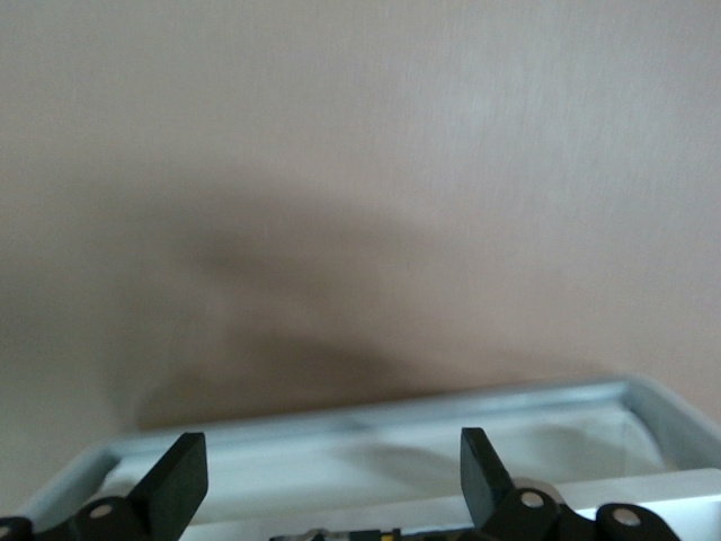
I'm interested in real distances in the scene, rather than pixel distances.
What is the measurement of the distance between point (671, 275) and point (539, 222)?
66 mm

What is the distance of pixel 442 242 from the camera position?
201 millimetres

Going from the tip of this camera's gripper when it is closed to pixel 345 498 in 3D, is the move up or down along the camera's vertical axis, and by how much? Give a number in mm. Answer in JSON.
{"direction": "down", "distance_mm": 44}

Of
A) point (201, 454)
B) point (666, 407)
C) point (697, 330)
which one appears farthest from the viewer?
point (697, 330)

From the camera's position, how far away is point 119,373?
0.756 feet

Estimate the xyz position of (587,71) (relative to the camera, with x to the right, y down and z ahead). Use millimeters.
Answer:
(92, -84, 178)

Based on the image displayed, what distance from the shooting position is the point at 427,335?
213mm

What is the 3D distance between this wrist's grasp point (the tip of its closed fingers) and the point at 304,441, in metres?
0.050

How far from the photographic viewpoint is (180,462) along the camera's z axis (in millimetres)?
130

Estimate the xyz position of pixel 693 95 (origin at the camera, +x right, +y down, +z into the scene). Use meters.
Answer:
(0.135, -0.074, 0.177)

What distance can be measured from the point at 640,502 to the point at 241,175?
7.65 inches

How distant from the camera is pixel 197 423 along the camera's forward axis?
0.771ft

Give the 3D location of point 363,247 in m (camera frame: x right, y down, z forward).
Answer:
(0.000, -0.013, 0.204)

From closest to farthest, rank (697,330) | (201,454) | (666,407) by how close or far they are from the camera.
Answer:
1. (201,454)
2. (666,407)
3. (697,330)

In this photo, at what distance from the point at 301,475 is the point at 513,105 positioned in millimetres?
193

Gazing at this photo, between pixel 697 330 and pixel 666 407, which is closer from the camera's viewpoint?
pixel 666 407

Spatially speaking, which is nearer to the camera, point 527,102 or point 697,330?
point 527,102

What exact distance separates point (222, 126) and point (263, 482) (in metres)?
0.167

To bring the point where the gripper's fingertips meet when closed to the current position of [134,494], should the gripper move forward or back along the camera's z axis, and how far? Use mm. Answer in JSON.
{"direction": "back", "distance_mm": 50}

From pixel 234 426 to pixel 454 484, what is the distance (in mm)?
112

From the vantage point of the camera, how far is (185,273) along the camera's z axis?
0.699ft

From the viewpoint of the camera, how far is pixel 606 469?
19.2cm

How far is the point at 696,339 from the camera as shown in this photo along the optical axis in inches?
8.03

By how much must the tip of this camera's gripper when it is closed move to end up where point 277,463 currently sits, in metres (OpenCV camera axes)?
(-0.031, 0.028, 0.044)

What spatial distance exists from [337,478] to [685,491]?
13.7 centimetres

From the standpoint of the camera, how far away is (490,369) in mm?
215

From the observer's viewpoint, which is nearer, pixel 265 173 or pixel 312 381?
pixel 265 173
